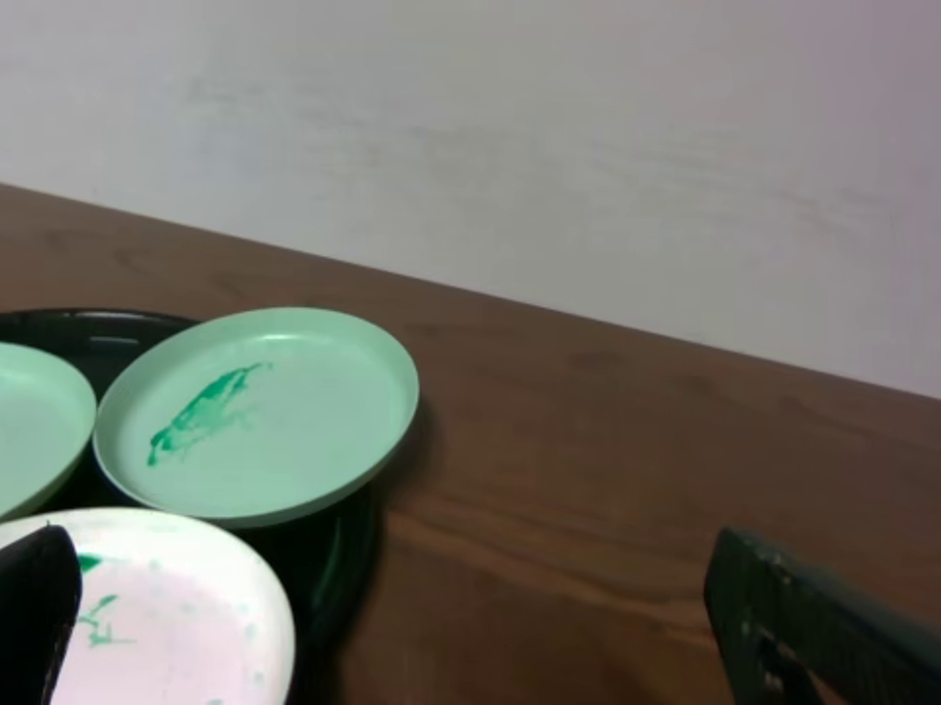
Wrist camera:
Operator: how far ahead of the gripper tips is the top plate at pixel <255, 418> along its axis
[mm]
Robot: ~252 mm.
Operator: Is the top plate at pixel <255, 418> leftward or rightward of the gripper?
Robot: Left.
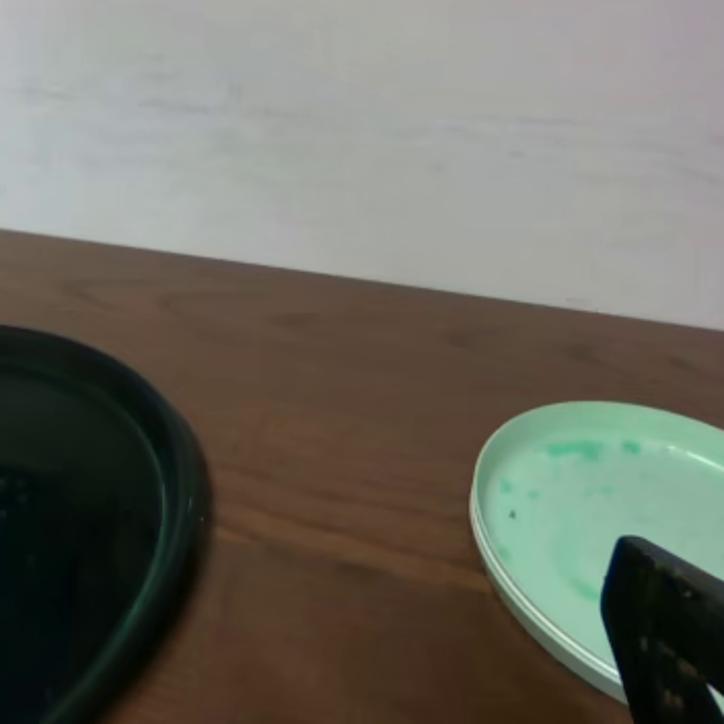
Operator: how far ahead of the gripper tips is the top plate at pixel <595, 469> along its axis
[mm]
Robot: ~233 mm.
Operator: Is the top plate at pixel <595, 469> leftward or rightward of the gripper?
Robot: Right.
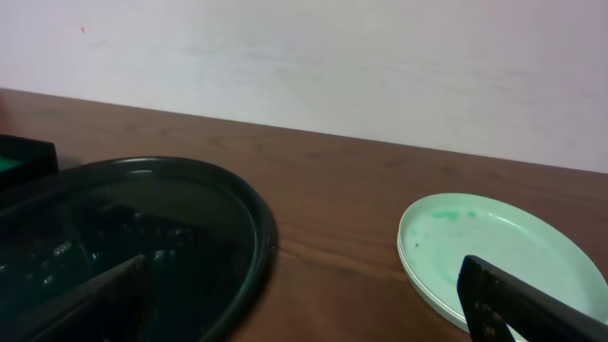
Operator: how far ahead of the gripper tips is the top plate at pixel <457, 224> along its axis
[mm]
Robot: ~233 mm.
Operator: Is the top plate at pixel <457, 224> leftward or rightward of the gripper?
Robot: Right.
